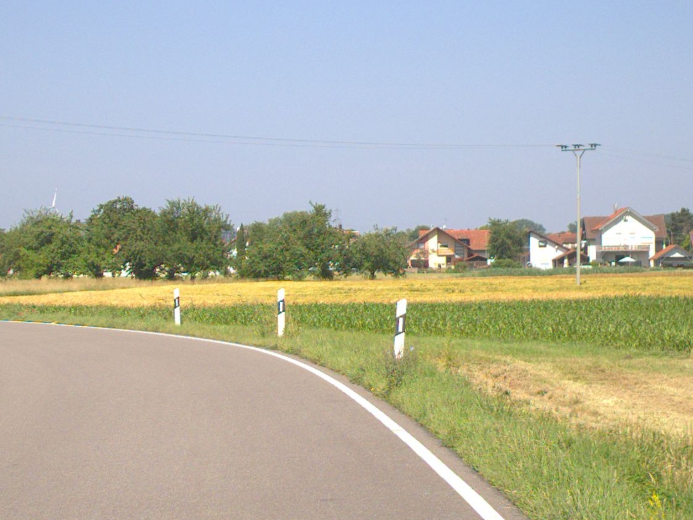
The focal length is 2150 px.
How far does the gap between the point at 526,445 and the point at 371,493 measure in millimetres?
1714

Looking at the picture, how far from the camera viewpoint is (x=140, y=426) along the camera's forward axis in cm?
2159

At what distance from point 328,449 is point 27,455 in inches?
110

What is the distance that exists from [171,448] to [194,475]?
278cm

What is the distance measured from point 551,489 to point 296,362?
1947cm

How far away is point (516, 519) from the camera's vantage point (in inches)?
492

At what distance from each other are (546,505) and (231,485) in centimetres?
310

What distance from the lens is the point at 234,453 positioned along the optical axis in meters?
17.7

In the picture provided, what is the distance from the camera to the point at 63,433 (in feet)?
68.9

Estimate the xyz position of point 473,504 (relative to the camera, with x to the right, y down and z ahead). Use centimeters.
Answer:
(79, 151, 1341)

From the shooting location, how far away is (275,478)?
50.7 ft

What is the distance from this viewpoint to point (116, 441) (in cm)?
1964

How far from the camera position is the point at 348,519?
12791 mm

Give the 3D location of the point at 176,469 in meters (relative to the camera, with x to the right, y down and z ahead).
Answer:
(-1.31, 1.60, 16.49)

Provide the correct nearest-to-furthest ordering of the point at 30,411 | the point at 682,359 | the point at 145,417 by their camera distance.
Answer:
the point at 145,417, the point at 30,411, the point at 682,359

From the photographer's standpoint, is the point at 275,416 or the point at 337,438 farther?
the point at 275,416

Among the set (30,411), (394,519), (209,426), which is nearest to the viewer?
(394,519)

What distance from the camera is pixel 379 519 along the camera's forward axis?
1265 cm

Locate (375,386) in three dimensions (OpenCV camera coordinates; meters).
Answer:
(0.36, 1.53, 26.19)

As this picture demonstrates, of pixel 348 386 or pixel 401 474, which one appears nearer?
pixel 401 474

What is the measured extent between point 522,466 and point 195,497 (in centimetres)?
224

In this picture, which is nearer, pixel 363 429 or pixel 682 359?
pixel 363 429

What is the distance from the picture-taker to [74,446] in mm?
19134
